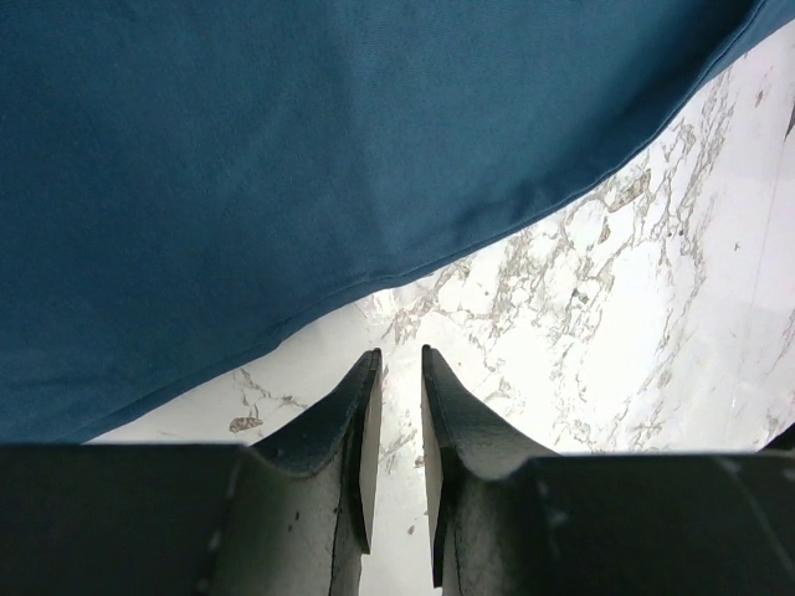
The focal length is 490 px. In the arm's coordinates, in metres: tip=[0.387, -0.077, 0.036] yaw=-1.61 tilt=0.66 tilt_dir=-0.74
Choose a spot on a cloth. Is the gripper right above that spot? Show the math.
Cloth: pixel (225, 170)
Spot straight below the gripper: (365, 326)
Gap right in the picture ≈ -0.040 m
Gap up in the picture ≈ 0.056 m
Picture right, in the arm's axes = (cos(yaw), sin(yaw)) = (cos(-1.61), sin(-1.61)) = (-0.039, -0.999)
Picture up, in the arm's axes = (-sin(yaw), cos(yaw)) = (0.999, -0.039)
Move = gap right · picture right + gap up · picture up = -0.040 · (-0.039, -0.999) + 0.056 · (0.999, -0.039) = (0.058, 0.038) m
Target = tip + move = (0.387, -0.077) + (0.058, 0.038) = (0.445, -0.039) m
Length of the move = √(0.058² + 0.038²) = 0.069 m
Lined up (within 0.02 m)? 0.069 ≥ 0.02, so no
